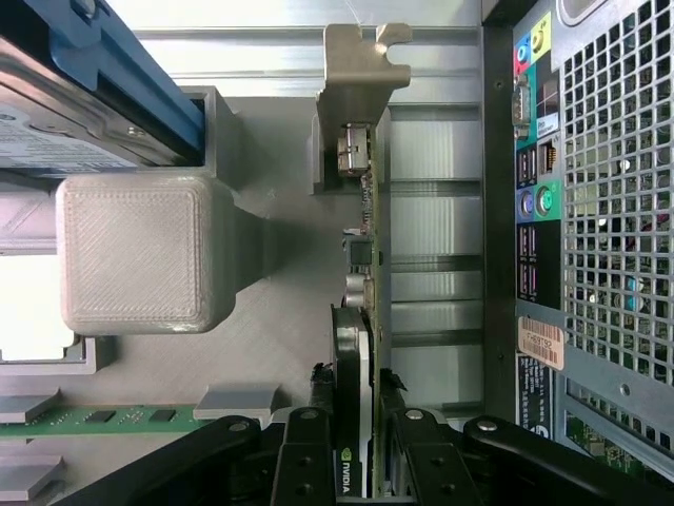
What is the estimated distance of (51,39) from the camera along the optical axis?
0.256ft

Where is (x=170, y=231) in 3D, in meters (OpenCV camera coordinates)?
(-0.028, -0.004, 0.070)

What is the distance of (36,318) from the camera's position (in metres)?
0.192

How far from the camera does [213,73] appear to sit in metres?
0.214

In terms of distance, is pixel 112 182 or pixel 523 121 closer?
pixel 112 182

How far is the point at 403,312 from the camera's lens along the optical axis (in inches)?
8.73

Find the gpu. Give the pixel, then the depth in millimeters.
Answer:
(365,242), 139 millimeters

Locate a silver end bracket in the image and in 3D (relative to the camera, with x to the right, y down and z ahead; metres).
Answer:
(361, 64), at (0.006, -0.042, 0.089)

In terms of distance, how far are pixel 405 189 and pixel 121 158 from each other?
134mm

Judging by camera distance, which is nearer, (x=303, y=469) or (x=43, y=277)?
(x=303, y=469)

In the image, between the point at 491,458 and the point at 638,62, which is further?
the point at 638,62

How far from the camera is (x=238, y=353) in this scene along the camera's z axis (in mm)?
214

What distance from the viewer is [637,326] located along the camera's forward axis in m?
0.127

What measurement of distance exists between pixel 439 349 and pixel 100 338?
0.172 meters

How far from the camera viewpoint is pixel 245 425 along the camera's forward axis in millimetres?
100

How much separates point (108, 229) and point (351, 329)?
85mm

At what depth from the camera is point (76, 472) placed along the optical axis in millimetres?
211

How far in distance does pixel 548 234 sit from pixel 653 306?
6.0 cm

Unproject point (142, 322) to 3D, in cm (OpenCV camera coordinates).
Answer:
(-3.4, 1.1, 7.1)
